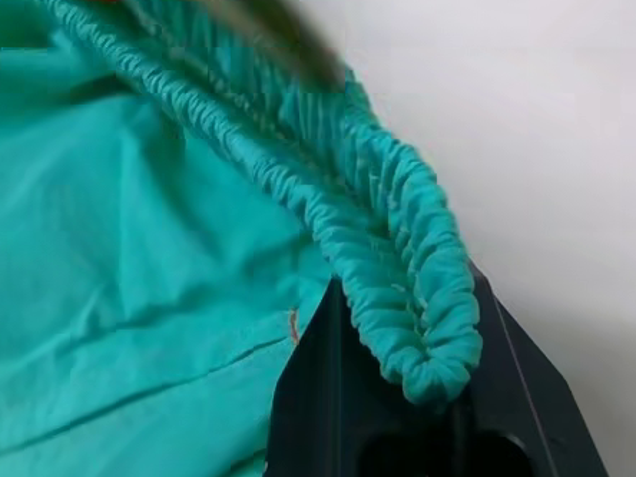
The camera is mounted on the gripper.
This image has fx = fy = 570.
The camera is separated from point (x=464, y=285) by 0.067 m.
The estimated distance from point (x=12, y=476) to point (x=225, y=437) is 0.049 m.
From the viewpoint of this photo, point (x=413, y=208) is 0.073 m away.
The photo places point (x=374, y=219) at a depth of 0.078 m.
From the lens, point (x=103, y=325) is about 0.118 m away.
Of the two, point (x=225, y=437) and point (x=27, y=335), the farther is point (x=27, y=335).
The distance from the camera to point (x=12, y=476) is 0.115 m.
